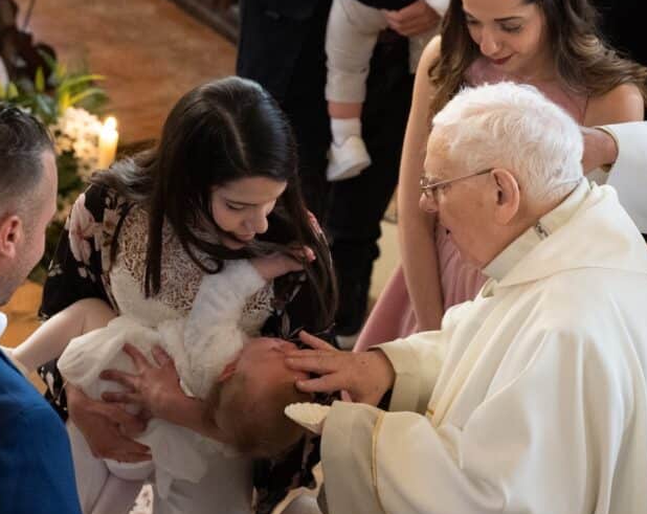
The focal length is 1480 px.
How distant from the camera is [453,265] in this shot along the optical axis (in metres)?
3.63

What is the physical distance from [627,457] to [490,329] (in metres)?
0.32

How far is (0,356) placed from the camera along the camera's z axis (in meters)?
2.06

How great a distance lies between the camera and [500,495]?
7.90ft

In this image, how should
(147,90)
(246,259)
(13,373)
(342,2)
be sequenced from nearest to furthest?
(13,373) < (246,259) < (342,2) < (147,90)

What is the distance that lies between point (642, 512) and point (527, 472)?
24cm

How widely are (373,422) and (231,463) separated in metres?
0.55

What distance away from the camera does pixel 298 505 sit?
311 cm

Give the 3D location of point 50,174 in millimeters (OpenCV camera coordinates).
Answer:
(-393, -120, 2119)

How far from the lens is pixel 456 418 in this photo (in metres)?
2.56

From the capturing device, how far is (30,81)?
19.7 ft

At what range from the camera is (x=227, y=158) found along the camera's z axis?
2.73 m

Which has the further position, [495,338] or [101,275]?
[101,275]

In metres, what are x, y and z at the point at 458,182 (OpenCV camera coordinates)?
(0.23, -0.12, 2.50)

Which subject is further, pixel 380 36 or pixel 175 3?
pixel 175 3

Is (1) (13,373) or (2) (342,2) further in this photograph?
(2) (342,2)

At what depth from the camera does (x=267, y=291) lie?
9.61 ft

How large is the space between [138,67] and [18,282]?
16.1 ft

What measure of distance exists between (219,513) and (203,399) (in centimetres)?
32

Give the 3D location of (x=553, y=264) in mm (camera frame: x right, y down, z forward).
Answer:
(386, 13, 2510)

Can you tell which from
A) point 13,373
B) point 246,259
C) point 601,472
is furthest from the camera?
point 246,259

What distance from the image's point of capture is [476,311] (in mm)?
2707

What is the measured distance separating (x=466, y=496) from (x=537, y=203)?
0.51 metres
